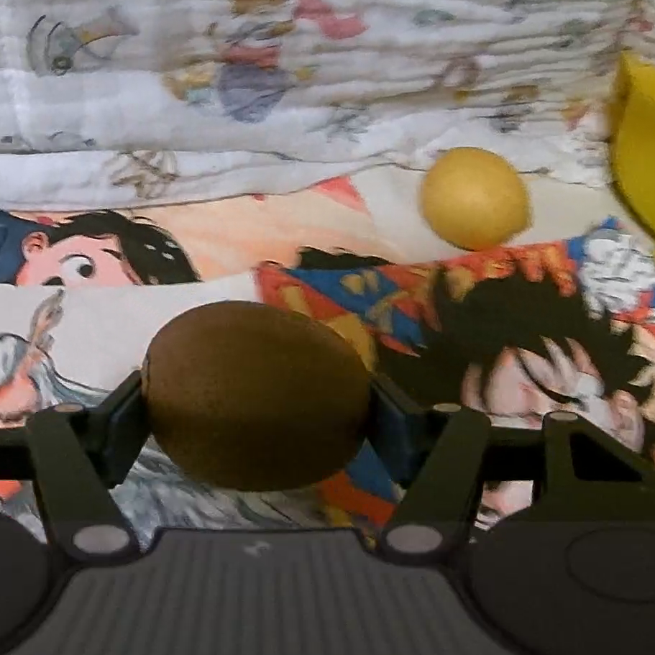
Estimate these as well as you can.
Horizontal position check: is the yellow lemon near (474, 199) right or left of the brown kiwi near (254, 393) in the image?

right

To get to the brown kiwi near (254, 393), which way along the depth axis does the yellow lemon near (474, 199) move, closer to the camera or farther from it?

closer

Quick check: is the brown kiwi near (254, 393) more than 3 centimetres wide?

Yep

